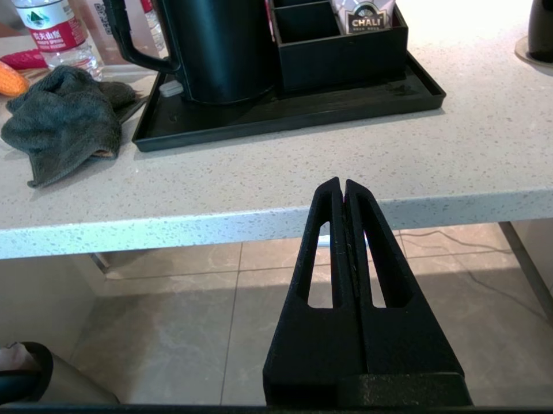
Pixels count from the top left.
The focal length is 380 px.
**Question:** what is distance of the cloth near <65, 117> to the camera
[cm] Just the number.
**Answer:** 46.7

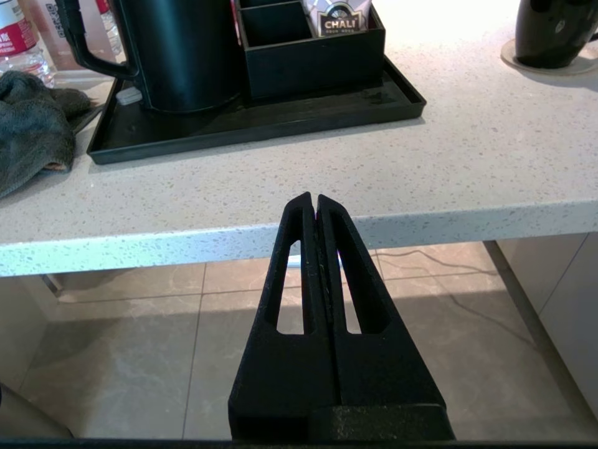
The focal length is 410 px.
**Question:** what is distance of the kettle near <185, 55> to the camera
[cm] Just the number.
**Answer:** 43.2

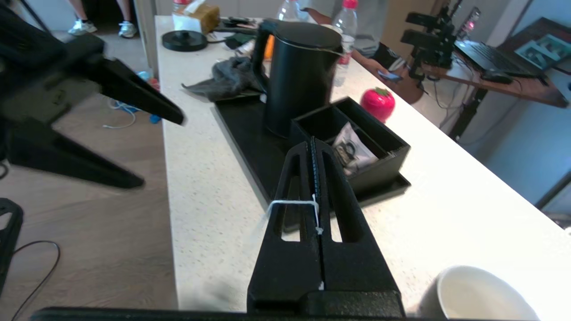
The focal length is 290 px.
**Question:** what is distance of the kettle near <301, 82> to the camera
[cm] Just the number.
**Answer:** 49.8

